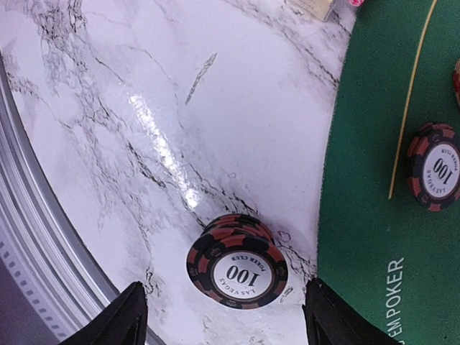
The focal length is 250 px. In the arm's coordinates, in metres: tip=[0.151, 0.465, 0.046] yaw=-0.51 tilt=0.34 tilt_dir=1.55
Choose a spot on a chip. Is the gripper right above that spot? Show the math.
Chip: at (433, 156)
Spot straight below the gripper: (229, 285)
Gap right in the image: about 0.095 m
Gap up in the image: about 0.058 m
Image right, in the arm's axes = (cos(yaw), sin(yaw)) = (cos(-0.51), sin(-0.51)) = (0.873, -0.488)
Image up, in the arm's axes = (-sin(yaw), cos(yaw)) = (0.488, 0.873)
Move = gap right * image right + gap up * image up = 0.095 * (0.873, -0.488) + 0.058 * (0.488, 0.873) = (0.111, 0.004) m
Target = tip + move = (0.151, 0.465) + (0.111, 0.004) = (0.262, 0.469) m
Distance to move = sqrt(0.111^2 + 0.004^2) = 0.111 m
Lined up (within 0.02 m)? 0.111 >= 0.02, so no
